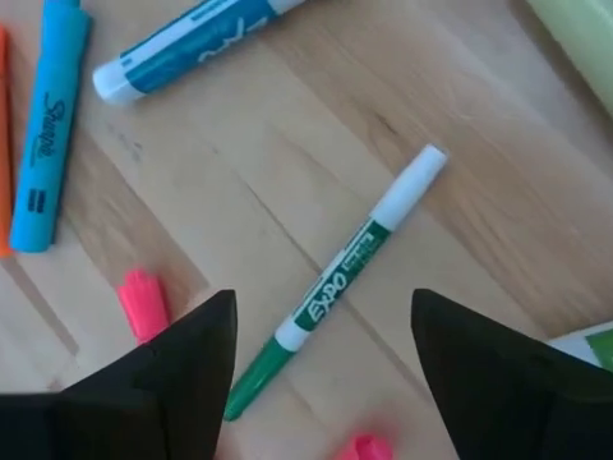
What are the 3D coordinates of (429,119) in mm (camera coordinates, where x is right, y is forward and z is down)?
(40, 139, -36)

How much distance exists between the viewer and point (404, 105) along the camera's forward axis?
141mm

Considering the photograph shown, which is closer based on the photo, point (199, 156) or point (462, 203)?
point (462, 203)

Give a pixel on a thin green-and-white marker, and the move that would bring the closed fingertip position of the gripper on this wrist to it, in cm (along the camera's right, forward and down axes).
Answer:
(354, 261), offset (1.2, 3.6, -0.8)

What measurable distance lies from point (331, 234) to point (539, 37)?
89mm

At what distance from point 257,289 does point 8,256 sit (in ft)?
0.515

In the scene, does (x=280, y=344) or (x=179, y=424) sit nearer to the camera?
(x=179, y=424)

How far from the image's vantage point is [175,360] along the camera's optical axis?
0.066 metres

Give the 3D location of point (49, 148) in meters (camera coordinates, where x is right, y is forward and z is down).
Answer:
(-0.119, 0.185, -0.038)

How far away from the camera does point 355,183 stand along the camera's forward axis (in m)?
0.150

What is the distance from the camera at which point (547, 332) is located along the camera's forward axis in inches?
5.31

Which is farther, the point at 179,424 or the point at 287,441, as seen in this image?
the point at 287,441

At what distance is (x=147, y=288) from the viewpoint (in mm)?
175

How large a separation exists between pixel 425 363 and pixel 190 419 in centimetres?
5.6

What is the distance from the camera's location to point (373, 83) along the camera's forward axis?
0.143m

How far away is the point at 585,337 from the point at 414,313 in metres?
0.056

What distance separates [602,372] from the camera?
0.214ft

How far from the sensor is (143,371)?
0.063 metres
